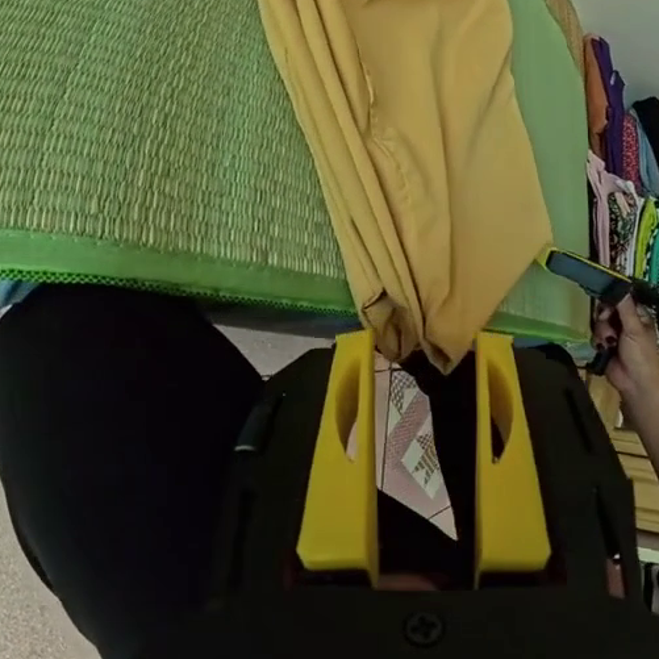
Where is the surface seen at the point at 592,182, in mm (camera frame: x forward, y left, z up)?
(892, -774, 478)

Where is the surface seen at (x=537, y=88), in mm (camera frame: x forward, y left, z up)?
(592, -393, 513)

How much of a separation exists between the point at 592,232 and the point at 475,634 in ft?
4.01

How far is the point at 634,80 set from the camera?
1067 millimetres

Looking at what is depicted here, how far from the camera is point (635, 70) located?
39.77 inches

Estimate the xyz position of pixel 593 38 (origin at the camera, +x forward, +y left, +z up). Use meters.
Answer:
(0.897, -0.891, 1.138)

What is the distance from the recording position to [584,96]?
90.3 centimetres

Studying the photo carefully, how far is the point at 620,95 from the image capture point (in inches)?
40.12

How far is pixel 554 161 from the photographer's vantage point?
66.3 centimetres

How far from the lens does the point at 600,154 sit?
0.95 meters

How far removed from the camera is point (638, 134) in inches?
45.21

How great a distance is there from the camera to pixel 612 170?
3.259 feet

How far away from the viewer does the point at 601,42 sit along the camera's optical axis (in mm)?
894
